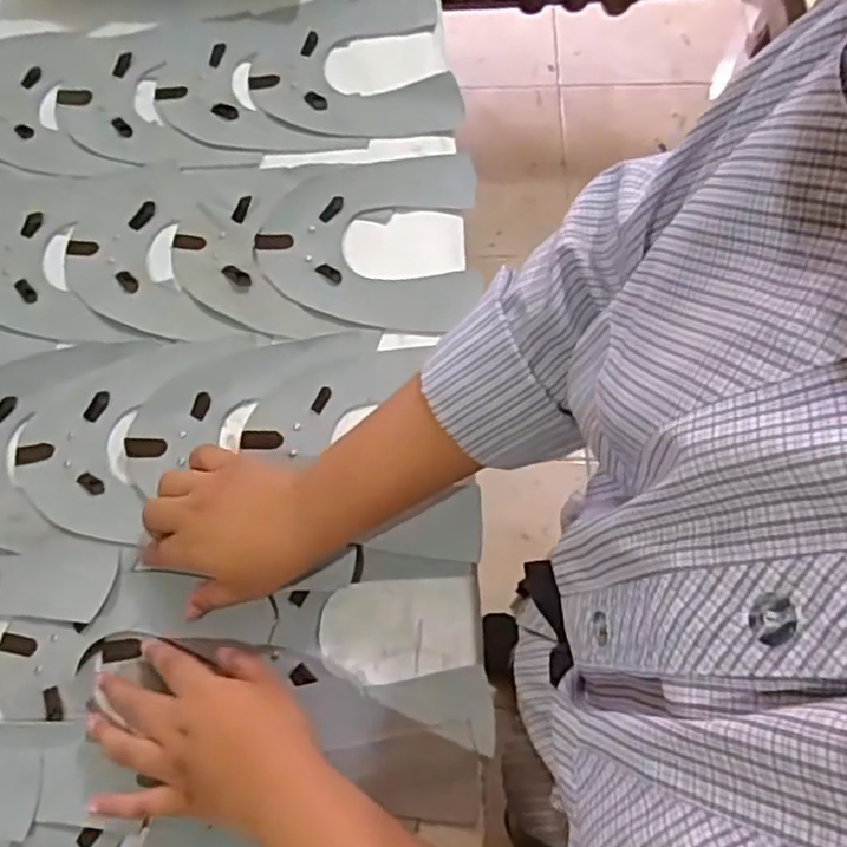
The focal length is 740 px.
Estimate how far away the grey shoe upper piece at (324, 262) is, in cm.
55.2
